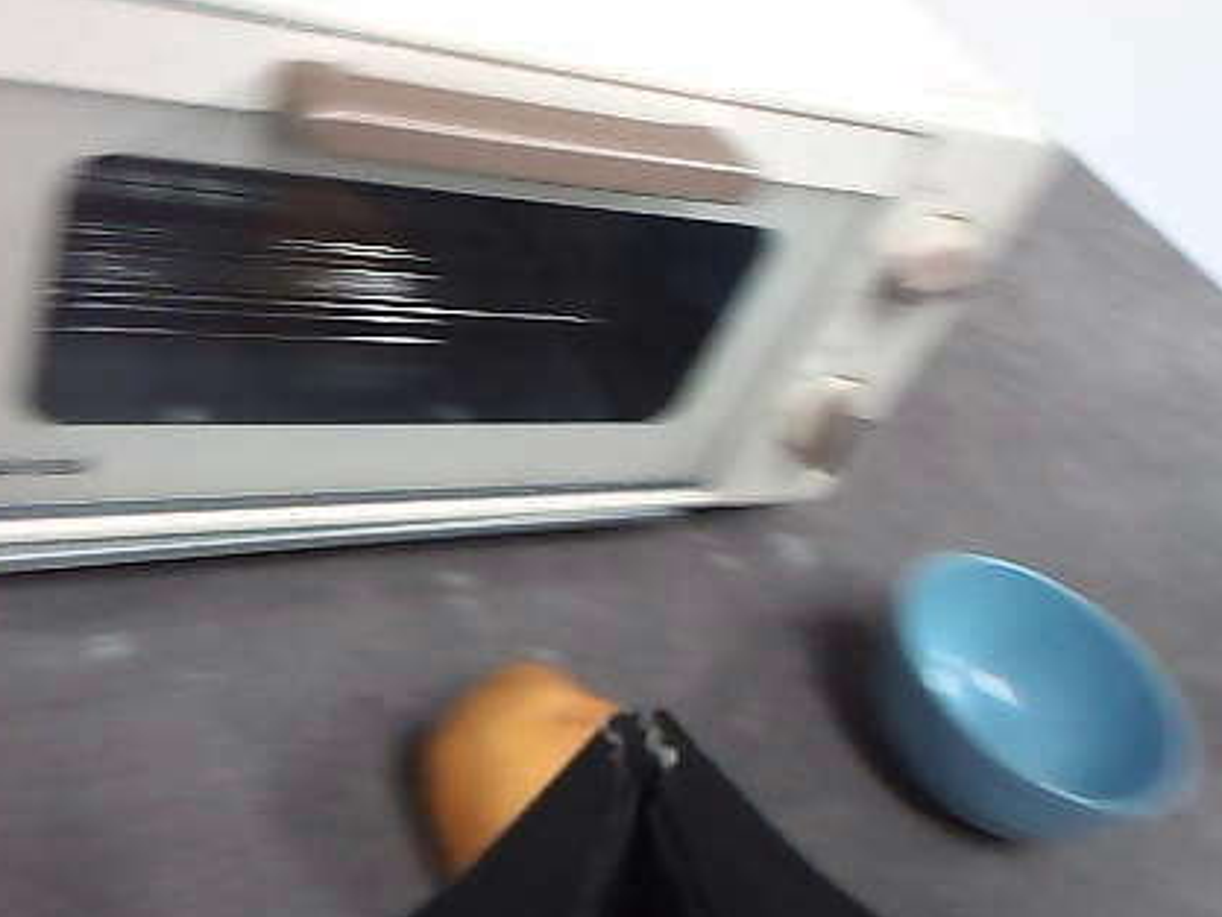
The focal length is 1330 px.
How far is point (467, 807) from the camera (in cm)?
37.3
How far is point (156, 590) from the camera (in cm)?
42.8
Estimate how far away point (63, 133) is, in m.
0.305
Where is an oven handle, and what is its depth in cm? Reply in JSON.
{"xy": [347, 112], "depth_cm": 30.4}
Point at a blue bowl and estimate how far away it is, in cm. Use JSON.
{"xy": [1024, 707], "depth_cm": 54.2}
